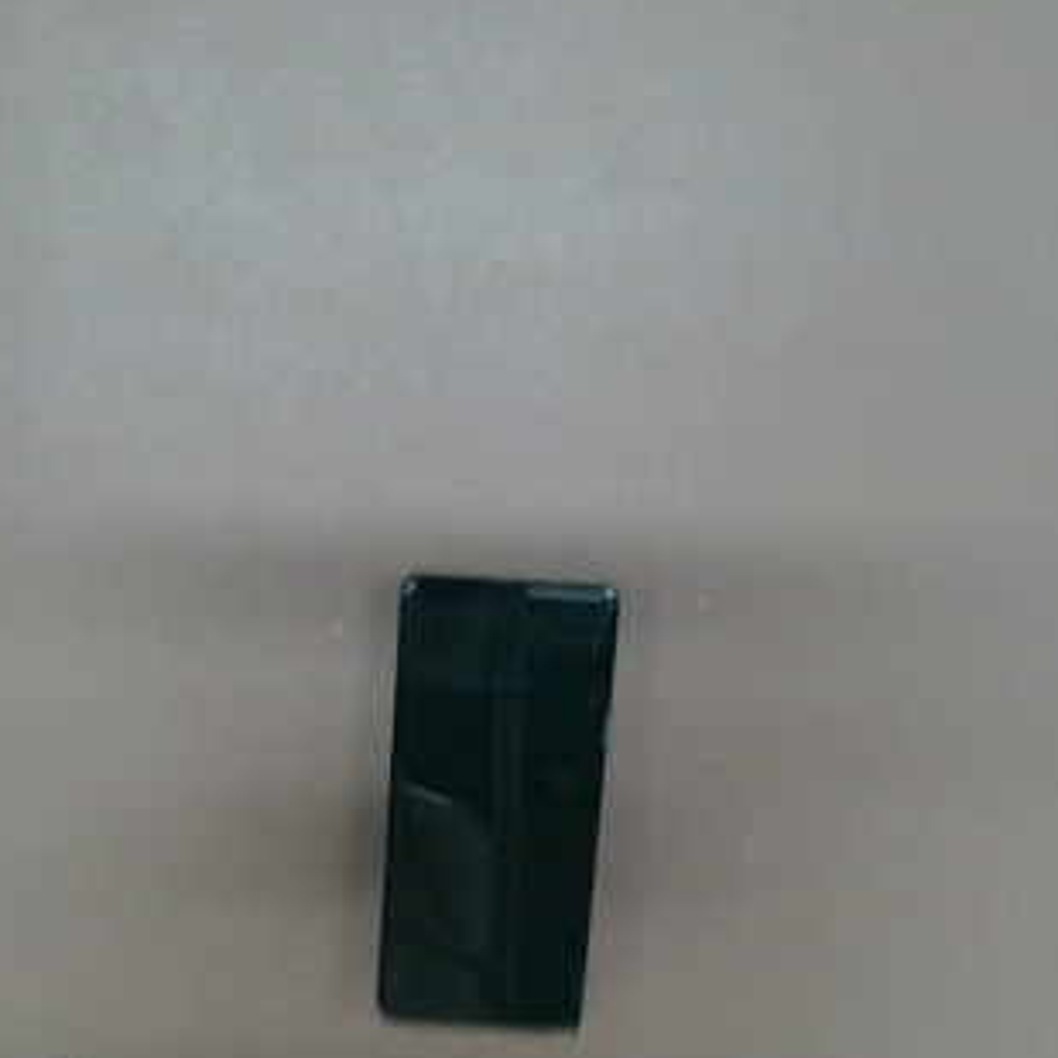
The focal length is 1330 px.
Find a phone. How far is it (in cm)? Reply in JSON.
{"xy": [501, 802], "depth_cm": 45.0}
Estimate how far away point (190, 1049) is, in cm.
47.4
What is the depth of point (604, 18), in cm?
39.9
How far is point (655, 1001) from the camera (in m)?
0.473
